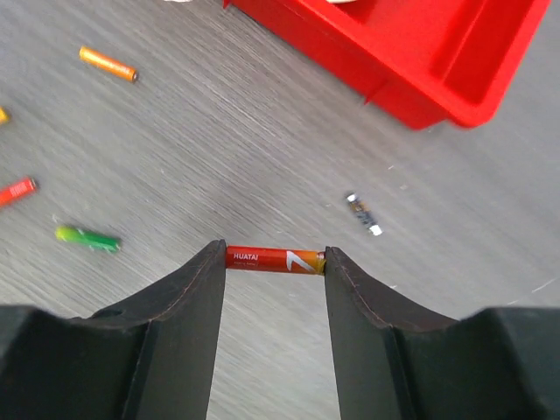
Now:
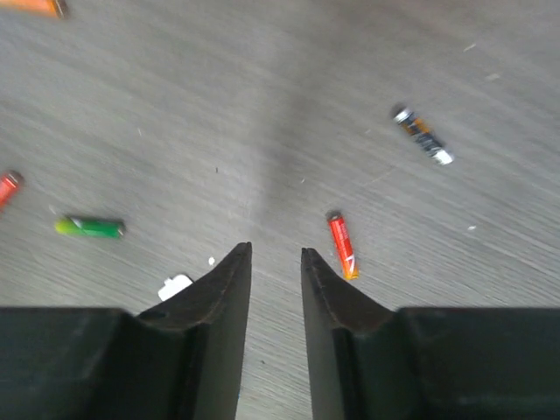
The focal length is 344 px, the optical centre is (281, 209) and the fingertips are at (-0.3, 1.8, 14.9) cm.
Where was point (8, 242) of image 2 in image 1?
out of view
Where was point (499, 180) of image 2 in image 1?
[408, 255]
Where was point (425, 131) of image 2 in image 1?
[365, 210]
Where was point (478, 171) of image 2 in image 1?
[395, 245]
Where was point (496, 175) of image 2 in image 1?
[407, 251]
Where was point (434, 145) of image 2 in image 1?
[370, 220]
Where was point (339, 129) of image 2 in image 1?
[310, 200]
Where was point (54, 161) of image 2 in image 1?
[76, 177]
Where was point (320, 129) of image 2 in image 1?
[297, 198]
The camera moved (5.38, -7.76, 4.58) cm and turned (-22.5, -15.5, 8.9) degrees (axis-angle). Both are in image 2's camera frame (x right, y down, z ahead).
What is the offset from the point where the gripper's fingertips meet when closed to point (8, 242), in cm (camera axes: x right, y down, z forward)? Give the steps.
Match in image 1: out of view, so can't triangulate
Depth by eye ≈ 23.9 cm
Right of the camera ≈ -19.3 cm
Down from the camera ≈ 2.3 cm
Offset = (right, down, depth) − fingertips = (-19.3, 2.3, 23.9) − (-0.3, 1.8, 14.9) = (-19.0, 0.5, 9.0) cm
Is that point where the fingertips would close? no
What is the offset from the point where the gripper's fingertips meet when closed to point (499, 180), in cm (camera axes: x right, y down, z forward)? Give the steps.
Match in image 1: (408, 255)
Lens distortion: small
Without the rotation = (408, 255) rotated by (22.5, 15.5, -8.9) degrees = (533, 80)
Disparity in y = 80 − 180 = -100 px
Pixels from centre = 80 − 209 = -129 px
Depth = (focal length × move down − pixels from centre × move ahead) ÷ disparity = (344 × (-7.76) − (-129) × 4.58) ÷ (-100) = (-2669.44 − (-590.82)) ÷ (-100) = -2078.62 ÷ (-100) = 20.8 cm
Right of the camera = (x − centre x) × depth ÷ focal length = (499 − 281) × 20.8 ÷ 344 = 13.2 cm
Down from the camera = (y − centre y) × depth ÷ focal length = (180 − 209) × 20.8 ÷ 344 = -1.8 cm
Offset = (right, down, depth) − fingertips = (13.2, -1.8, 20.8) − (-0.3, 1.8, 14.9) = (13.5, -3.6, 5.9) cm
Is that point where the fingertips would close? no
